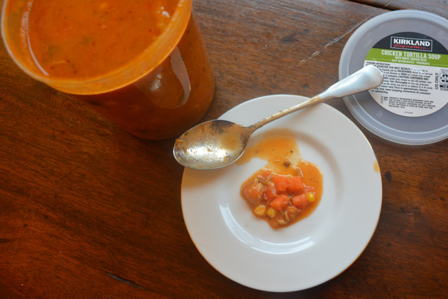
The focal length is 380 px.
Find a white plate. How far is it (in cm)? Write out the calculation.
Position in the image: (304, 237)
Edge pixels: (207, 260), (369, 147)
Span in the image = sqrt((369 - 207)^2 + (260 - 147)^2) = 198 px
Physical span ≈ 14.8 cm
Depth = focal length * physical span / span in the image = 380 * 14.8 / 198 = 28.4 cm
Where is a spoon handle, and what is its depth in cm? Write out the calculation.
Position in the image: (334, 91)
Edge pixels: (248, 127), (380, 72)
Span in the image = sqrt((380 - 248)^2 + (127 - 72)^2) = 143 px
Physical span ≈ 11.5 cm
Depth = focal length * physical span / span in the image = 380 * 11.5 / 143 = 30.6 cm
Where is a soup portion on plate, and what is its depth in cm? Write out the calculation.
Position in the image: (281, 181)
Edge pixels: (272, 130), (289, 224)
Span in the image = sqrt((289 - 272)^2 + (224 - 130)^2) = 96 px
Physical span ≈ 7.5 cm
Depth = focal length * physical span / span in the image = 380 * 7.5 / 96 = 29.7 cm
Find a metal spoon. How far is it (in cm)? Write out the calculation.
Position in the image: (235, 137)
Edge pixels: (176, 158), (380, 74)
Span in the image = sqrt((380 - 176)^2 + (158 - 74)^2) = 221 px
Physical span ≈ 16.9 cm
Depth = focal length * physical span / span in the image = 380 * 16.9 / 221 = 29.1 cm
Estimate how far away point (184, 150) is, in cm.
28.5
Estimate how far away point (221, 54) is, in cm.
32.7
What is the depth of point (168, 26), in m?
0.212
